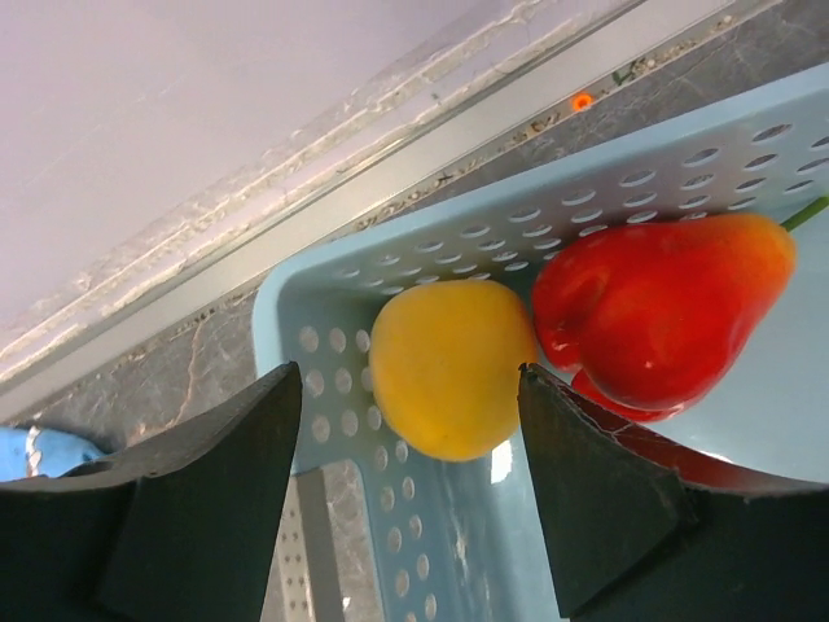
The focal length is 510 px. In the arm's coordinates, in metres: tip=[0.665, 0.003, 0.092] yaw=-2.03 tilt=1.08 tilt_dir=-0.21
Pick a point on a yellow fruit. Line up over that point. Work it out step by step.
Yellow fruit: at (454, 342)
Going straight down, the gripper lands at: (416, 370)
Offset right in the picture ~ 0.012 m
Offset up in the picture ~ 0.008 m
Picture right, in the arm's axes = (cos(yaw), sin(yaw)) = (cos(-2.03), sin(-2.03)) = (-0.443, -0.896)
Picture up, in the arm's axes = (-sin(yaw), cos(yaw)) = (0.896, -0.443)
Move = offset right * picture right + offset up * picture up = 0.012 * (-0.443, -0.896) + 0.008 * (0.896, -0.443) = (0.002, -0.014) m
Goal = tip + move = (0.665, 0.003) + (0.002, -0.014) = (0.667, -0.011) m
Distance to move = sqrt(0.002**2 + (-0.014)**2) = 0.014 m
Lined up before moving (within 0.02 m)? 0.014 < 0.02, so yes
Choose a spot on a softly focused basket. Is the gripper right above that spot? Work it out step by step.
Softly focused basket: at (456, 531)
Going straight down, the gripper lands at: (416, 370)
Offset right in the picture ~ -0.011 m, ignoring height (the point only appears right of the landing spot because of the viewpoint)
Offset up in the picture ~ -0.065 m
Picture right, in the arm's axes = (cos(yaw), sin(yaw)) = (cos(-2.03), sin(-2.03)) = (-0.443, -0.896)
Picture up, in the arm's axes = (-sin(yaw), cos(yaw)) = (0.896, -0.443)
Move = offset right * picture right + offset up * picture up = -0.011 * (-0.443, -0.896) + (-0.065) * (0.896, -0.443) = (-0.053, 0.039) m
Goal = tip + move = (0.665, 0.003) + (-0.053, 0.039) = (0.612, 0.042) m
Distance to move = sqrt((-0.053)**2 + 0.039**2) = 0.066 m
Lined up (within 0.02 m)? 0.066 >= 0.02, so no
